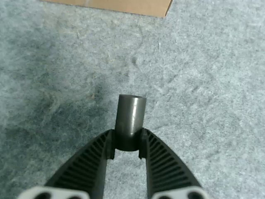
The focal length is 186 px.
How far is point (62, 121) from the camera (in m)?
0.170
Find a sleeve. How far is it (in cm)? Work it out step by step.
Pixel: (131, 114)
Edges: (125, 150), (133, 95)
Size in the image = √((133 − 125)² + (150 − 95)²) = 56 px
True size ≈ 3.7 cm
Distance from the camera = focal length × true size ÷ size in the image = 186 × 3.7 ÷ 56 = 12.3 cm
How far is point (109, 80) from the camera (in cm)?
19.0
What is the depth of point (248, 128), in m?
0.198
